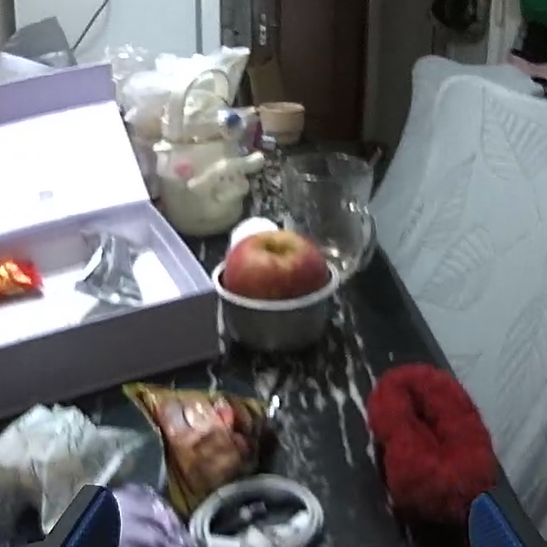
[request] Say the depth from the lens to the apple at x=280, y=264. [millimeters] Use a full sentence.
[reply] Measured from the camera, the apple at x=280, y=264 is 356 millimeters away.
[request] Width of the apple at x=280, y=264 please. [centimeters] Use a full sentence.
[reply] To fit around the apple at x=280, y=264, the fingers should spread 7.5 centimeters.
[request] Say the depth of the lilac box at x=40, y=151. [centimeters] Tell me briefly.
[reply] The depth of the lilac box at x=40, y=151 is 53.0 centimeters.
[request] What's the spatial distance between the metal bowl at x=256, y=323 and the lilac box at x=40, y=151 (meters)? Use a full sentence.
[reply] From the metal bowl at x=256, y=323 to the lilac box at x=40, y=151 it is 0.392 meters.
